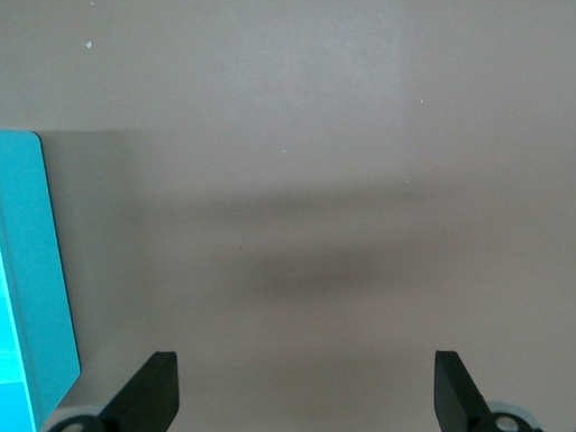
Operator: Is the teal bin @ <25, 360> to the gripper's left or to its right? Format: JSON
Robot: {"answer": "left"}
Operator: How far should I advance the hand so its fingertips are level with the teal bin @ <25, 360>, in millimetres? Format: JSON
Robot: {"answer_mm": 247}
